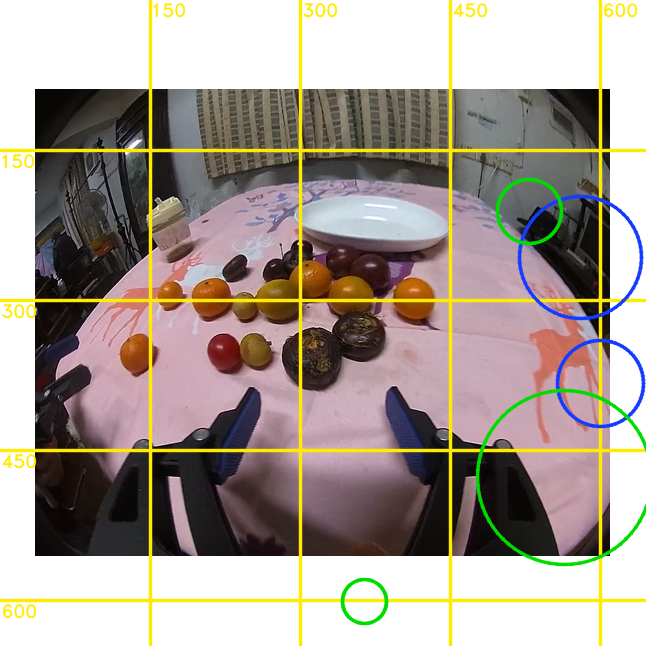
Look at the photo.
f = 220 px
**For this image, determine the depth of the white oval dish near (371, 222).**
~0.355 metres

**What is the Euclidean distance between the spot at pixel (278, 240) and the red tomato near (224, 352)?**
~0.244 metres

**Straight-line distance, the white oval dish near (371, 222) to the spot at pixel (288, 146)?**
~0.899 metres

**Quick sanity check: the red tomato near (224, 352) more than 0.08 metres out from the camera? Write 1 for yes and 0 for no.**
1

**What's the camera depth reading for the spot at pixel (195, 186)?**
~1.152 metres

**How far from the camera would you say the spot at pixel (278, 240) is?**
~0.335 metres

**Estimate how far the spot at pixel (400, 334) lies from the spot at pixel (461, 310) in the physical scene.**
~0.083 metres

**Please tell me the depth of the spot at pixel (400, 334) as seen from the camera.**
~0.181 metres

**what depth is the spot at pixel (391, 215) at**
~0.376 metres

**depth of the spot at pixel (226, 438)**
~0.072 metres

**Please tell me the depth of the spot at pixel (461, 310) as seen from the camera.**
~0.197 metres

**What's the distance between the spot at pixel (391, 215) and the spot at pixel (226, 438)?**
~0.441 metres

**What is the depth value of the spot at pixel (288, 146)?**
~0.797 metres

